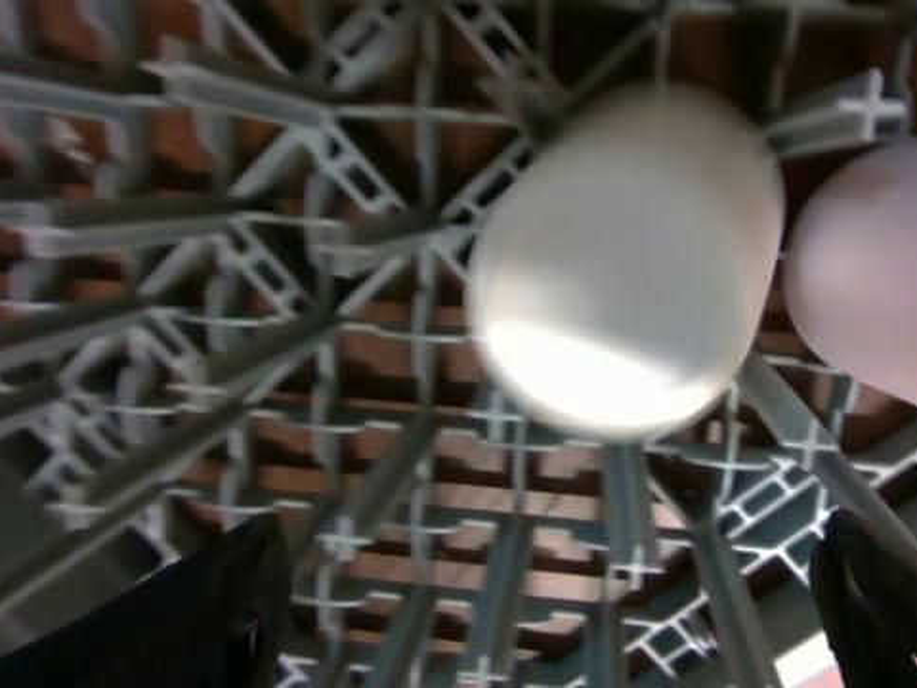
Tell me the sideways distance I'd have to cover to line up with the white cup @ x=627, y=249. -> Roughly 0.6 inches to the right for the white cup @ x=627, y=249.
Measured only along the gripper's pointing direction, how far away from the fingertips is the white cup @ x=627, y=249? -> About 1.5 inches along the axis.
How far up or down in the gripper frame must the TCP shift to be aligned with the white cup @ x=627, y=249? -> Jog 1.5 inches up.
